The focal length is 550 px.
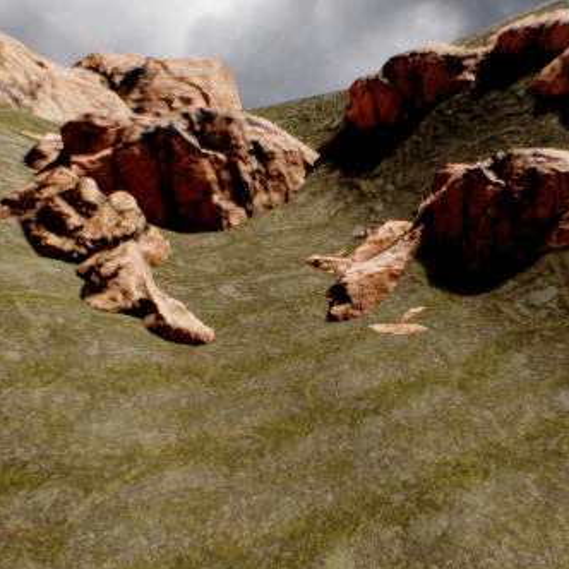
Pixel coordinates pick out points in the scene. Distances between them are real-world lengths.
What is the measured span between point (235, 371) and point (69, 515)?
5731mm

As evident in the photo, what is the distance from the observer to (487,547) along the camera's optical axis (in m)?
9.51

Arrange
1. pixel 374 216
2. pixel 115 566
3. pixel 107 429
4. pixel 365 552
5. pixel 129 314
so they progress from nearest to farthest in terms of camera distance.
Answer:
pixel 365 552, pixel 115 566, pixel 107 429, pixel 129 314, pixel 374 216

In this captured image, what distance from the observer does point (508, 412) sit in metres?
12.4

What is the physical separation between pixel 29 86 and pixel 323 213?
3835 cm

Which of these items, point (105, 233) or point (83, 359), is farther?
point (105, 233)

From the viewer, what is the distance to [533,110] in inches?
865

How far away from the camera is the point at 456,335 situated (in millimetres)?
15431

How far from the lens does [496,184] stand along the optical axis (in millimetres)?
18020

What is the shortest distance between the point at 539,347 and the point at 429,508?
586 centimetres

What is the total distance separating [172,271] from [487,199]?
12.3 meters

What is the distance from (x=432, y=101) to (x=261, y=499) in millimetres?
23274

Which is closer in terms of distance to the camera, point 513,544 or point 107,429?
point 513,544

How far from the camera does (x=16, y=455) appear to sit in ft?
43.9

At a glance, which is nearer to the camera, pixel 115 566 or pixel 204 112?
pixel 115 566

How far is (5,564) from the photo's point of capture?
36.8 feet

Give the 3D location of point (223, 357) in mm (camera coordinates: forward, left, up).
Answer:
(16952, 1744, -2228)

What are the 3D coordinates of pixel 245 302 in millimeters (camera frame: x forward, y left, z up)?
(19786, 1252, -659)

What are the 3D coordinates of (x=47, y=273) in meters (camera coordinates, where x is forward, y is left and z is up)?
(19.66, 7.82, 0.34)

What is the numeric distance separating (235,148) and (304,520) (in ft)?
67.3

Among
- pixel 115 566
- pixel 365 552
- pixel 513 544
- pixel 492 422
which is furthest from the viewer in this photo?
pixel 492 422

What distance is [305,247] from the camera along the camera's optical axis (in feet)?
76.9

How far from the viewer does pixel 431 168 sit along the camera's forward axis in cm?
2422
